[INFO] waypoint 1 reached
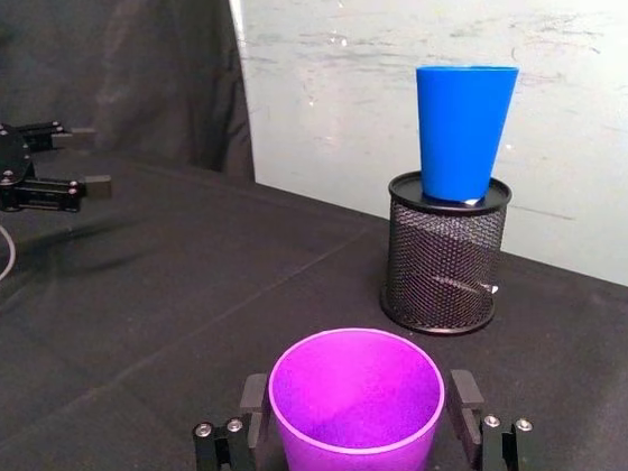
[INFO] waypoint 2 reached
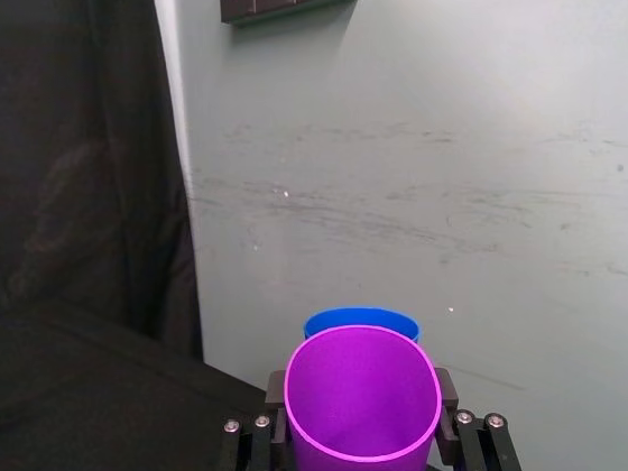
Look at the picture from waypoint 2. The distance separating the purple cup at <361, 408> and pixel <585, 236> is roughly 45.4 centimeters.
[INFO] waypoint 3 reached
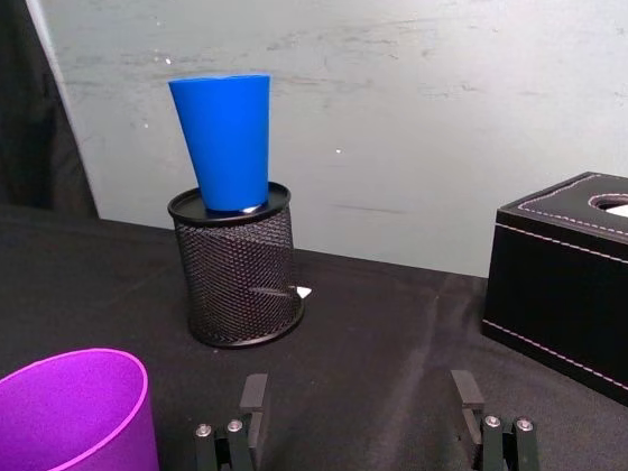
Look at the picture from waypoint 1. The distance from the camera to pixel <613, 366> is 27.8 centimeters.
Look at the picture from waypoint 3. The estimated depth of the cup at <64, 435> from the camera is 18.1 centimeters.
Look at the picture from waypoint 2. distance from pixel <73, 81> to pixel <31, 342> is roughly 45.0 centimeters
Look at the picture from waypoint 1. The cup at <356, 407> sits 20.1 centimeters from the camera.
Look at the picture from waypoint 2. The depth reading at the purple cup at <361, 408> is 17.1 centimeters.
